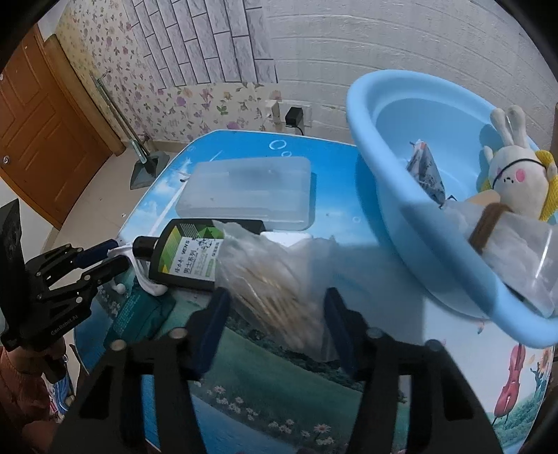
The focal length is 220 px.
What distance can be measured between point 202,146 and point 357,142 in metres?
0.24

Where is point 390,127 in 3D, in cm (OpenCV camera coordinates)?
(9.6, -9.0, 14.5)

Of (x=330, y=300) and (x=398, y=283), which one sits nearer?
(x=330, y=300)

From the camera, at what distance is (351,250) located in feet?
0.52

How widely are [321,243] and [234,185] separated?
0.08m

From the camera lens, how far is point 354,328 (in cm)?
7.8

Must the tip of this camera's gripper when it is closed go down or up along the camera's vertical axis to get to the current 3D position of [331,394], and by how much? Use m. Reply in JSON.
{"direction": "down", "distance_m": 0.067}

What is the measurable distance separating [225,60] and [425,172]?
74.8 centimetres

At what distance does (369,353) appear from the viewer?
0.213ft

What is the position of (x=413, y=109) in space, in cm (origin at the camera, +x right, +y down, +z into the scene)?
(13.3, -12.2, 15.0)

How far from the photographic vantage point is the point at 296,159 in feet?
0.57

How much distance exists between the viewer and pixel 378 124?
0.13 m

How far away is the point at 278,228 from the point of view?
0.16 m

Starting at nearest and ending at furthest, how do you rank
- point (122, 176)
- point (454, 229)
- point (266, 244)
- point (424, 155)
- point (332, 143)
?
1. point (454, 229)
2. point (266, 244)
3. point (424, 155)
4. point (332, 143)
5. point (122, 176)

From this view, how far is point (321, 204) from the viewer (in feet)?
0.60

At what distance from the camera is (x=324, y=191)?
0.626 ft

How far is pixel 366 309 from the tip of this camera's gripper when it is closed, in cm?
6.4

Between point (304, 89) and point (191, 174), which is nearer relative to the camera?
point (191, 174)

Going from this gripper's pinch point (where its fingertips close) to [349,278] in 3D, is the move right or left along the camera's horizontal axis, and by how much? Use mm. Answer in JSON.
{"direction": "right", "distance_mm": 52}

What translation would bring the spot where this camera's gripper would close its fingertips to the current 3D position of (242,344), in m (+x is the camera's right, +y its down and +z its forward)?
(-0.025, 0.039, 0.005)

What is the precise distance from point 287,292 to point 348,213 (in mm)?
97

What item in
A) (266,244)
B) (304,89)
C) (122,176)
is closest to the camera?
(266,244)

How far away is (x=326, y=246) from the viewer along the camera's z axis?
5.15 inches

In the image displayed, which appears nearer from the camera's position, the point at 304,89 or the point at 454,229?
the point at 454,229

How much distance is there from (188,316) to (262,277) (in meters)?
0.08

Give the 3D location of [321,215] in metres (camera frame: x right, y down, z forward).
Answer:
(0.038, -0.017, 0.178)

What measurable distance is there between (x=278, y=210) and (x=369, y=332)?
10.4cm
